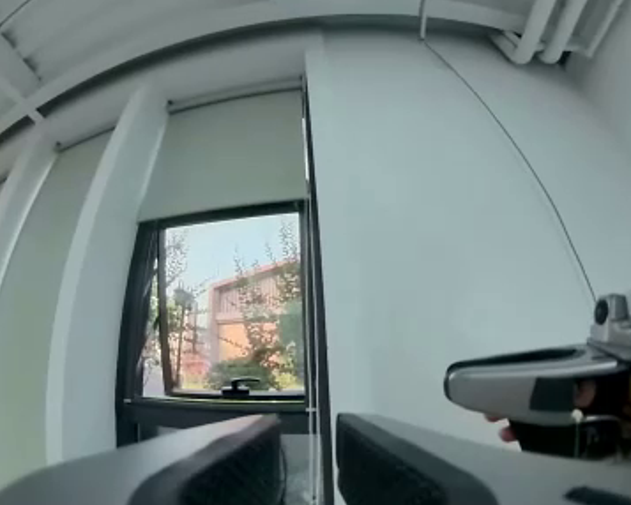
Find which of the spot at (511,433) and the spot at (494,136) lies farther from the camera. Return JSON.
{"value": "spot at (494,136)"}
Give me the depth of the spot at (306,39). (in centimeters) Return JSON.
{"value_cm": 113.1}
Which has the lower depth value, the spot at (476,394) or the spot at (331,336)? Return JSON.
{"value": "spot at (476,394)"}
